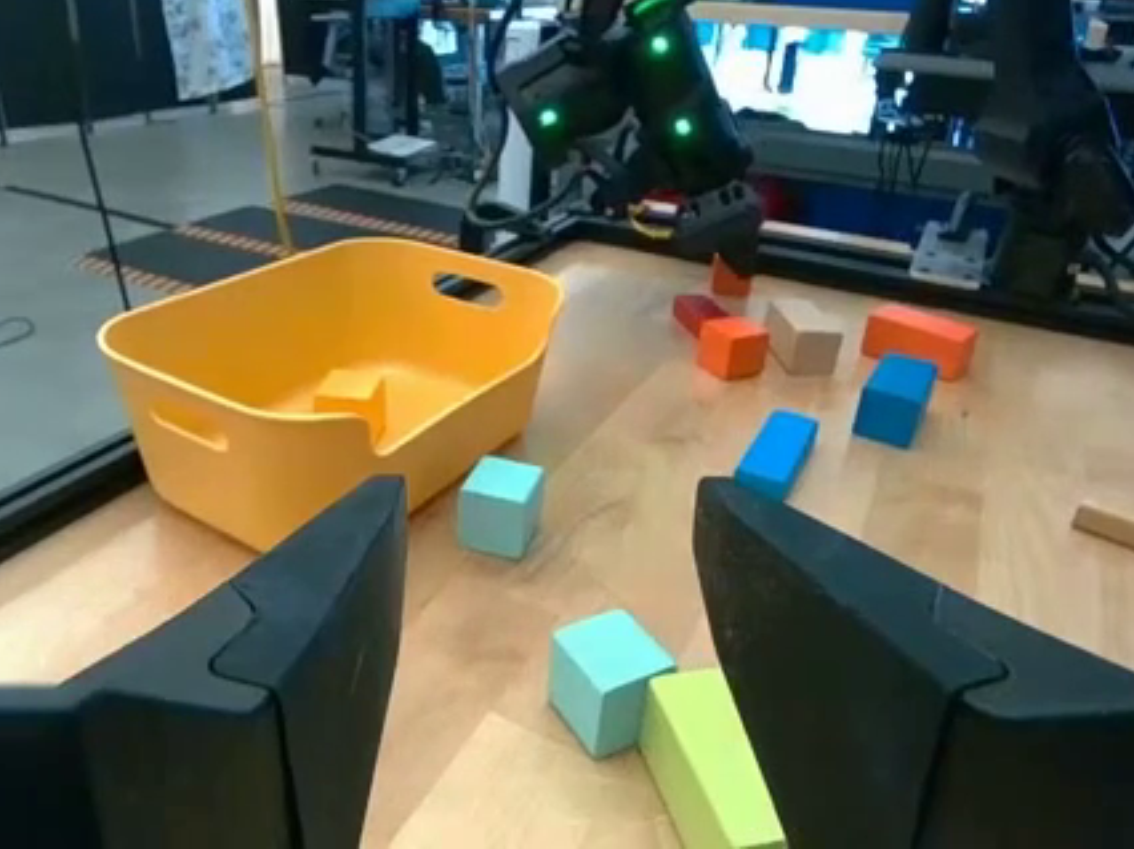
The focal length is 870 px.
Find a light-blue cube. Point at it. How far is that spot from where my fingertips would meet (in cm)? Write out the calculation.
Where the fingertips would meet: at (550, 530), depth ≈ 11.0 cm
Light-blue cube: at (608, 658), depth ≈ 27.6 cm
Ahead = object depth - fingertip depth = 27.6 - 11.0 = 16.6 cm
Right of the fingertips ≈ 3.4 cm
Down from the fingertips ≈ 7.0 cm
Straight-line distance = √(ahead² + right² + down²) = √(16.6² + 3.4² + 7.0²) = 18.3 cm
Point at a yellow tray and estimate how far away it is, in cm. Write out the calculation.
Position in the image: (224, 355)
Edges: (141, 452), (555, 314)
Size in pixels = √((555 - 141)² + (452 - 314)²) = 436 px
Actual size ≈ 21.0 cm
Depth = focal length × actual size / size in pixels = 870 × 21.0 / 436 = 41.9 cm
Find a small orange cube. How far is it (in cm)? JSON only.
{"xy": [352, 387], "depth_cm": 48.8}
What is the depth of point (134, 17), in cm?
533.9
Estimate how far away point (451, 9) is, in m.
4.33
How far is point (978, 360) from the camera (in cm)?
57.8
